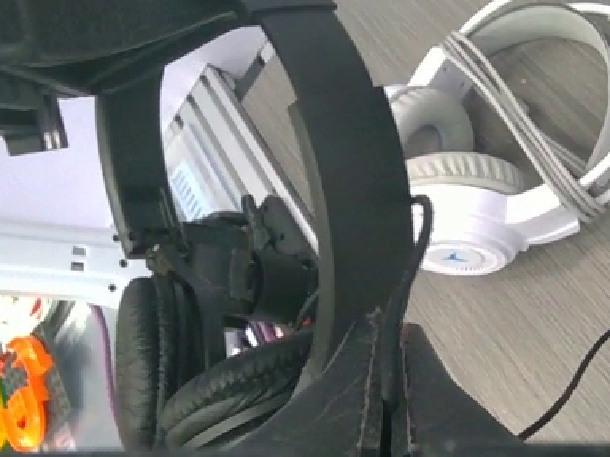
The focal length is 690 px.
Which is closer to where the photo was taken from, pixel (x=48, y=438) or pixel (x=218, y=203)?
Answer:
pixel (x=218, y=203)
How far does the camera sit from pixel (x=350, y=153), in cm? Number only.
Answer:
15.7
the camera and pixel (x=127, y=10) more than 7 centimeters apart? Return a boolean.
Answer:
True
So how far away from us is pixel (x=8, y=372) in this picture, in cm? Number only.
Answer:
97.5
